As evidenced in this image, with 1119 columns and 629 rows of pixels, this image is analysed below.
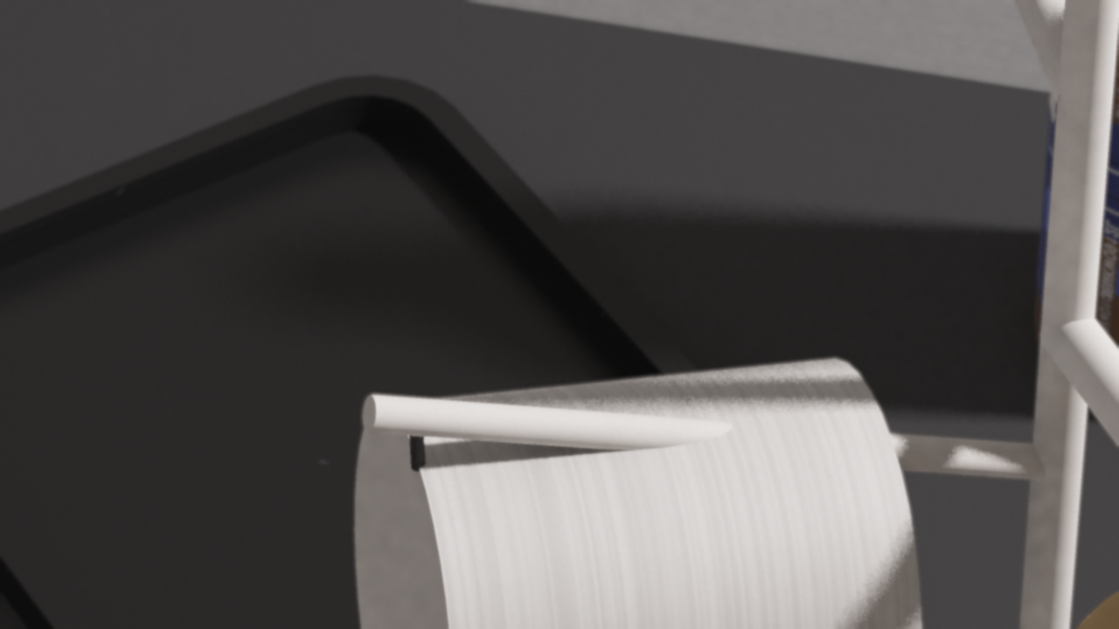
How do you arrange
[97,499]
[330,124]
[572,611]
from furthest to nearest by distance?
[330,124] → [97,499] → [572,611]

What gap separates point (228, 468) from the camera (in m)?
1.190

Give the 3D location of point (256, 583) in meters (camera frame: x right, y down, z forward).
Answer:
(-0.072, 0.063, 1.162)

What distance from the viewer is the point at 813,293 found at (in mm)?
1236

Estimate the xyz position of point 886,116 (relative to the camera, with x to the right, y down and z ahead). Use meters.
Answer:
(0.085, -0.052, 1.286)

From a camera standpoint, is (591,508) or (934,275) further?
(934,275)

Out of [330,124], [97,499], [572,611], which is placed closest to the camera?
[572,611]

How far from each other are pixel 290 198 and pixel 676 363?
0.124m

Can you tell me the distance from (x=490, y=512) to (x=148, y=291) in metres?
0.408

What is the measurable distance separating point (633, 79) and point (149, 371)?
0.542ft

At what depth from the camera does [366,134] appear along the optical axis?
4.196 feet

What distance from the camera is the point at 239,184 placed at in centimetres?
126.5

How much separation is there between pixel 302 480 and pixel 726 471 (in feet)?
1.137

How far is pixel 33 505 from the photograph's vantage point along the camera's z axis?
3.876 ft

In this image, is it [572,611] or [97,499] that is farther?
[97,499]

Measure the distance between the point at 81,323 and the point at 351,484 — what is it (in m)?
0.090

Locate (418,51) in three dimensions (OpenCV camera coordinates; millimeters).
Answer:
(-38, -70, 1308)

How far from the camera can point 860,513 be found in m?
0.853

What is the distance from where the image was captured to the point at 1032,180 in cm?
126.7

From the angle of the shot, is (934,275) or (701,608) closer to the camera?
(701,608)

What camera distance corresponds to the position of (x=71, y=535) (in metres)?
1.174

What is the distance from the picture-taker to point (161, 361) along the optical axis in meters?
1.218

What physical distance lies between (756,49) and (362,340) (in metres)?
0.153
